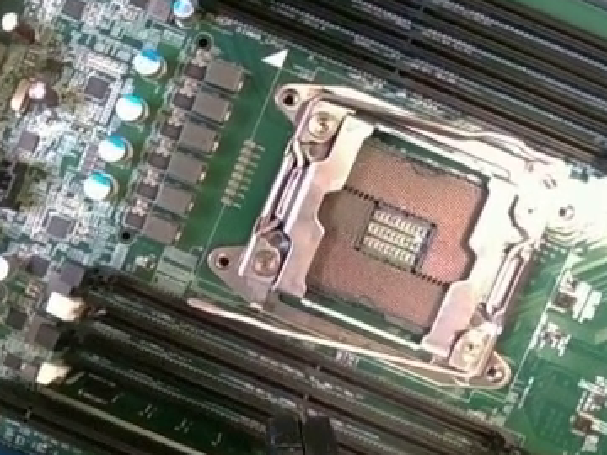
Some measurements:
**Question:** Looking at this photo, what's the depth of the processor socket near (x=386, y=233)? Answer in meters.
**Answer:** Approximately 0.21 meters

**Question:** Find the depth of pixel (x=531, y=29). Answer in meters.
**Answer:** Approximately 0.21 meters

**Question:** What's the distance from my viewpoint to pixel (x=152, y=96)? Answer in meters.
**Answer:** Approximately 0.21 meters

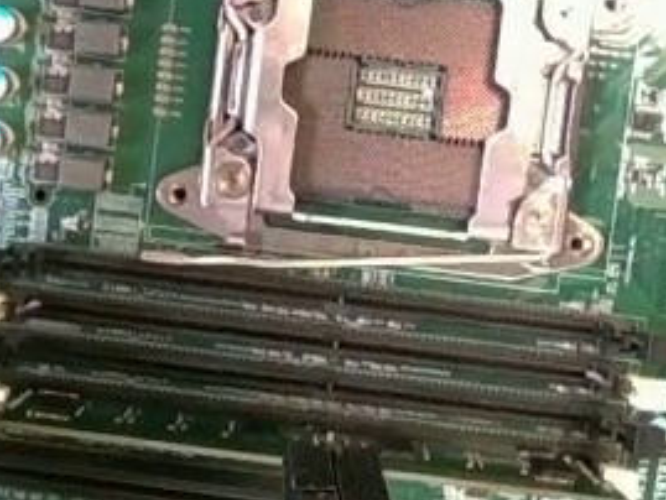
**Question:** Looking at this photo, what's the depth of pixel (x=578, y=1)? Answer in meters.
**Answer:** Approximately 0.22 meters

**Question:** Find the depth of the processor socket near (x=392, y=100). Answer in meters.
**Answer:** Approximately 0.22 meters

**Question:** What's the distance from my viewpoint to pixel (x=16, y=320)? Answer in meters.
**Answer:** Approximately 0.22 meters

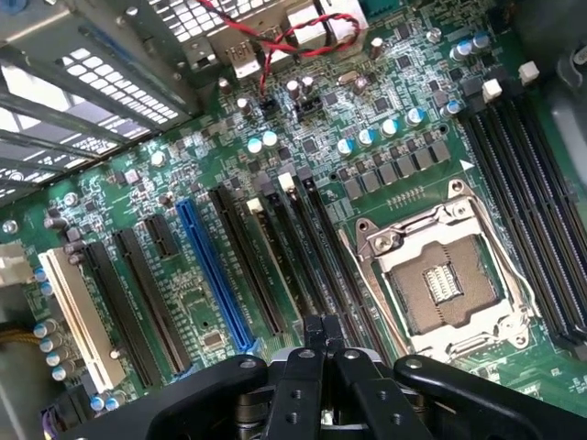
**Question:** Looking at this photo, what's the depth of the CPU socket near (x=445, y=280)? Answer in meters.
**Answer:** Approximately 0.20 meters

**Question:** Find the depth of pixel (x=251, y=115). Answer in meters.
**Answer:** Approximately 0.21 meters

**Question:** What's the distance from my viewpoint to pixel (x=488, y=68)? Answer in meters.
**Answer:** Approximately 0.20 meters

